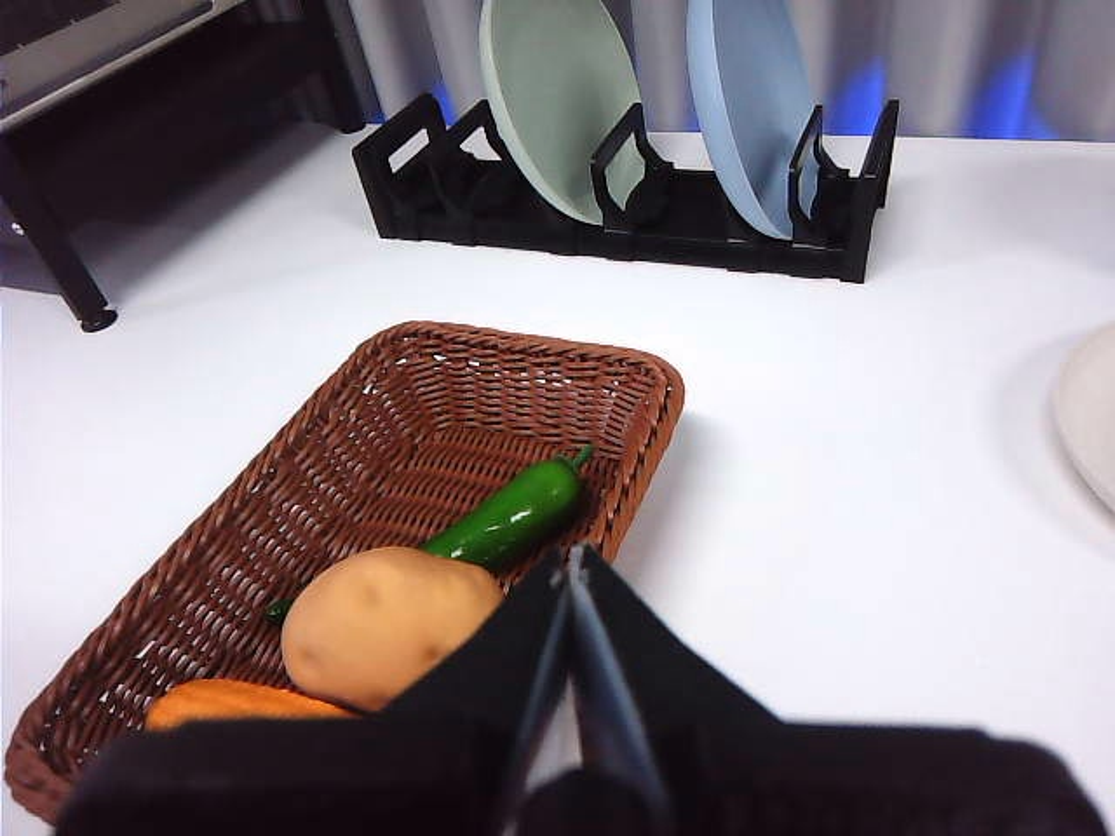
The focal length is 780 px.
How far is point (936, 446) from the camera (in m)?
0.430
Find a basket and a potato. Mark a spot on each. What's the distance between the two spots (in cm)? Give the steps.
Basket: at (375, 411), depth ≈ 45.3 cm
Potato: at (387, 624), depth ≈ 30.1 cm
Offset across the image ≈ 9.3 cm
Depth offset = 45.3 - 30.1 = 15.2 cm
Total distance = √(offset across the image² + depth offset²) = √(9.3² + 15.2²) = 17.8 cm
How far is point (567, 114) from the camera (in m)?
0.620
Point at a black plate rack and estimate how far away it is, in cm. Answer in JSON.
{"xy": [628, 192], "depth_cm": 65.0}
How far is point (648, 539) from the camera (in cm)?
41.0
